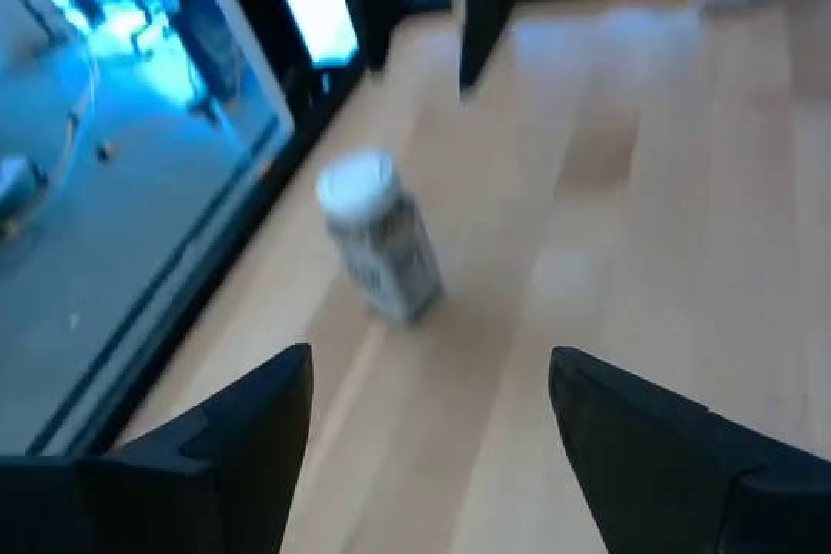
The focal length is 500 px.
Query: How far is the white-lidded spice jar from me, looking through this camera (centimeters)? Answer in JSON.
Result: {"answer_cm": 27.2}
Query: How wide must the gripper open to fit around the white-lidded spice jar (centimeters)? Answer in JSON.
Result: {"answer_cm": 5.0}
